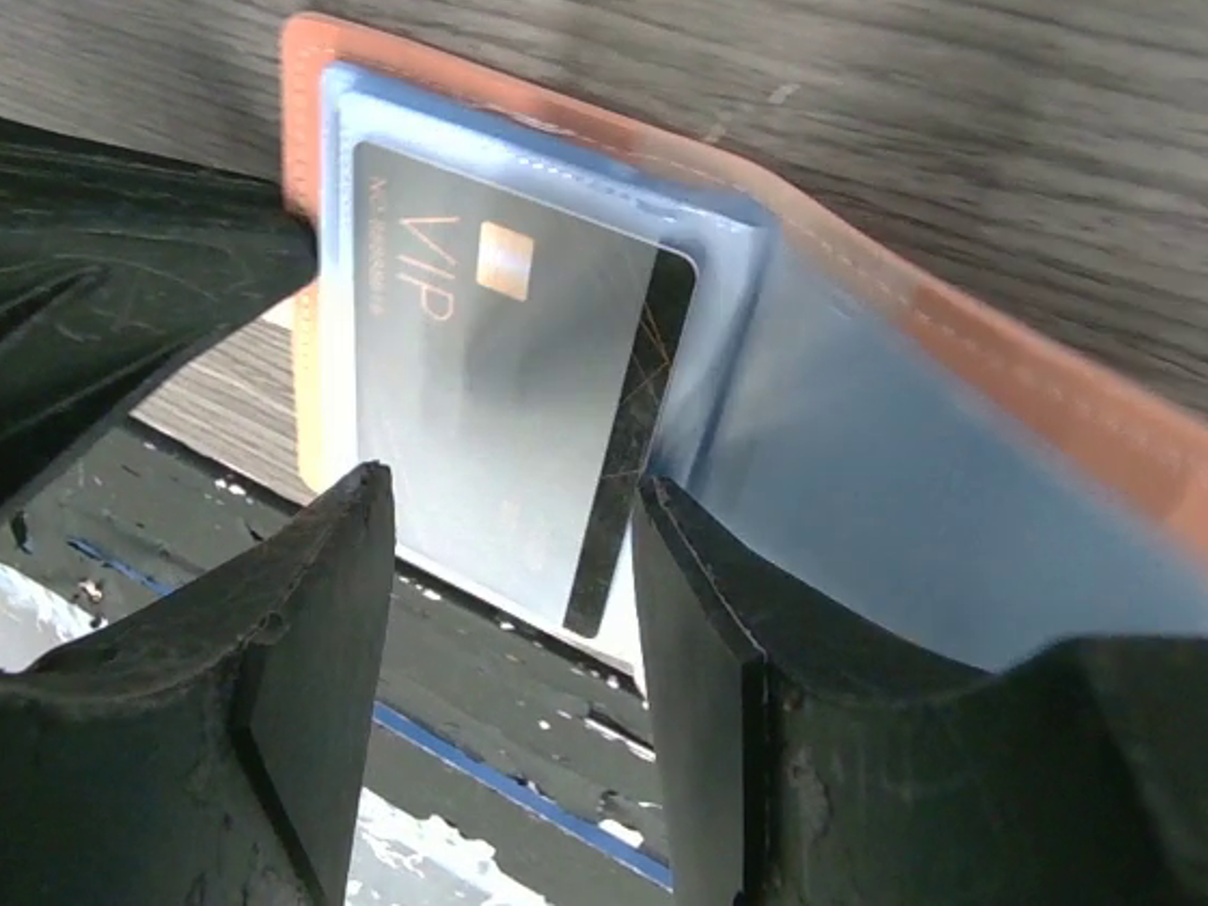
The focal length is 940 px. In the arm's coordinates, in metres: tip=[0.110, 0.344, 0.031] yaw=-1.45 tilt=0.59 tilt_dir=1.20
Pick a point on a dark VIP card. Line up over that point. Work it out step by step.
Dark VIP card: at (520, 307)
Going straight down, the gripper lands at: (547, 456)
Error right in the image ≈ -0.005 m
Error up in the image ≈ 0.028 m
Image right, in the arm's axes = (cos(yaw), sin(yaw)) = (cos(-1.45), sin(-1.45)) = (0.121, -0.993)
Image up, in the arm's axes = (-sin(yaw), cos(yaw)) = (0.993, 0.121)
Move = error right × image right + error up × image up = -0.005 × (0.121, -0.993) + 0.028 × (0.993, 0.121) = (0.027, 0.008) m
Target = tip + move = (0.110, 0.344) + (0.027, 0.008) = (0.137, 0.352) m
Length of the move = √(0.027² + 0.008²) = 0.028 m
Lined up already (within 0.02 m)? 0.028 ≥ 0.02, so no
